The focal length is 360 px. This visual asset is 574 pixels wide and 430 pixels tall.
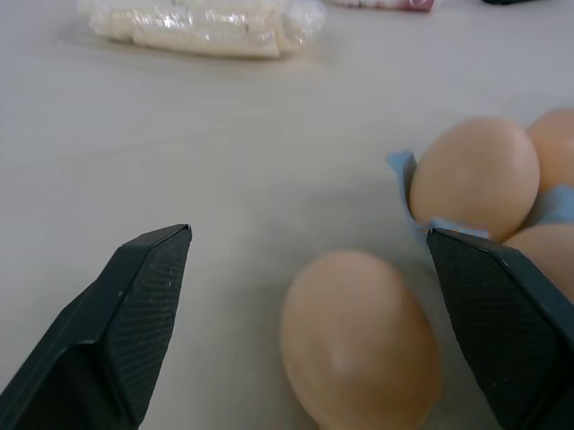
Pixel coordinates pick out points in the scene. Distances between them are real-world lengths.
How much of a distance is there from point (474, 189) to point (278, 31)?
0.21 metres

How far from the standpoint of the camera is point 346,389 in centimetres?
8.1

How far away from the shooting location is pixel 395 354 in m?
0.08

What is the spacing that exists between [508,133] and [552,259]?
0.04 metres

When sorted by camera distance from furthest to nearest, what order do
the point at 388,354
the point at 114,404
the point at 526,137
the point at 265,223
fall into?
the point at 265,223 → the point at 526,137 → the point at 388,354 → the point at 114,404

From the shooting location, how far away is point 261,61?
27.9 centimetres

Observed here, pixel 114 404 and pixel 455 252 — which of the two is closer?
pixel 114 404

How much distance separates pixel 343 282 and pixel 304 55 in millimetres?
252

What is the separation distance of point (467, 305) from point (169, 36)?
29.6 cm

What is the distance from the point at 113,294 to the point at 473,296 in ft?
0.24

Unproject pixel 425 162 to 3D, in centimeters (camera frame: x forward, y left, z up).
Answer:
(12.8, -5.1, 2.0)

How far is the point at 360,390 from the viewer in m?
0.08

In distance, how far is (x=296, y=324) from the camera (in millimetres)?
93

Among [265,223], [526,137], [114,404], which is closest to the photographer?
[114,404]

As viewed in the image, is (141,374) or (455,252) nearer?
(141,374)

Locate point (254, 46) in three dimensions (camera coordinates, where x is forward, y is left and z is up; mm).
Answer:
(269, 24, 130)

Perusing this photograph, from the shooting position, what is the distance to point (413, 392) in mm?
81

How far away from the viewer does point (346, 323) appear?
0.09m

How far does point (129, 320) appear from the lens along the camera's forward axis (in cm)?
6.3

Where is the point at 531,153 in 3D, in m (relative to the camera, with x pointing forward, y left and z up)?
(0.112, -0.079, 0.020)

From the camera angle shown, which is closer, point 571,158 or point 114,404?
point 114,404

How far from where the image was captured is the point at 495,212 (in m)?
0.11
